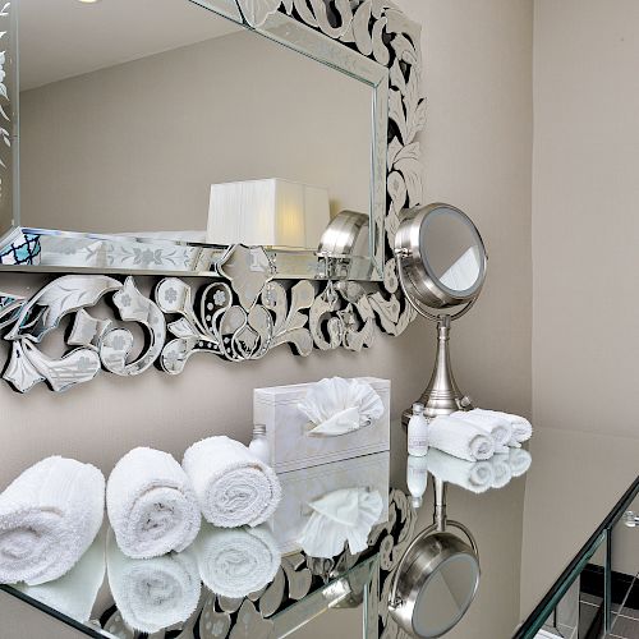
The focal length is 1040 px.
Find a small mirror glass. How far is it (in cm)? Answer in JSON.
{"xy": [453, 249], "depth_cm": 203.3}
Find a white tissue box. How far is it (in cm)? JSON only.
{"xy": [297, 423], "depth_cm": 170.5}
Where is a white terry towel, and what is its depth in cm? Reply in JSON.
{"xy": [151, 504], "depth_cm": 137.2}
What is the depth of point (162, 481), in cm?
138.8
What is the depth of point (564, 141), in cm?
267.6
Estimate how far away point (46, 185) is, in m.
1.51
